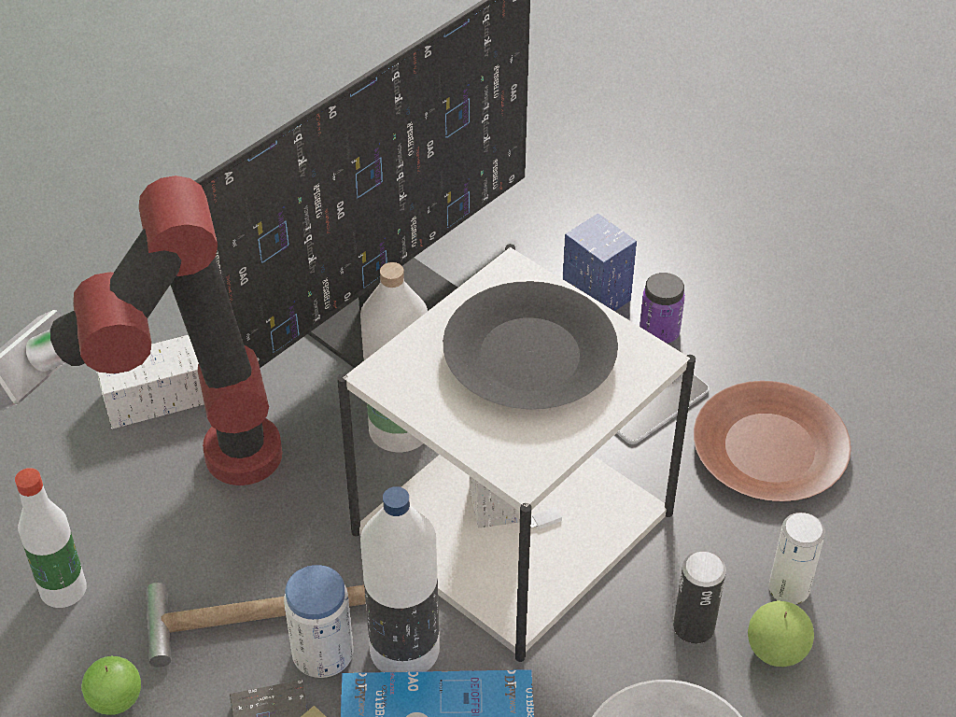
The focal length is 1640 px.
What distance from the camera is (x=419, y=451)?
2.291 metres

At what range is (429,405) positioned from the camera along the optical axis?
6.360ft

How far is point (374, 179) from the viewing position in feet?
7.401

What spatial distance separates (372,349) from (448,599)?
13.37 inches

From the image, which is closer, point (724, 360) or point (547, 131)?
point (724, 360)

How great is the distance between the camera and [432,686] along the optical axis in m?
2.007

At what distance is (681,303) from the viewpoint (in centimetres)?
237.8

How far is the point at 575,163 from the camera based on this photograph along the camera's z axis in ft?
8.873

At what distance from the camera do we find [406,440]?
227.3 cm

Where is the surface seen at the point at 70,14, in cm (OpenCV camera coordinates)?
(-74.0, -62.4, 298.1)

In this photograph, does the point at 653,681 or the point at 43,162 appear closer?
the point at 653,681

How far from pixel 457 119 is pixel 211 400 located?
0.544 metres

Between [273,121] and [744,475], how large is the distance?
1.045m

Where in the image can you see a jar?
(663, 306)

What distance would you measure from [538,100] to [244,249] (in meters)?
0.862

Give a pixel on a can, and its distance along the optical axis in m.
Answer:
(699, 597), 1.999 m

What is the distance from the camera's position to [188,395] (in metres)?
2.323

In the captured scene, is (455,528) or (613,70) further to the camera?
(613,70)

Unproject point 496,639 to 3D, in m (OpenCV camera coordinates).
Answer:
(0.023, 0.356, 2.084)
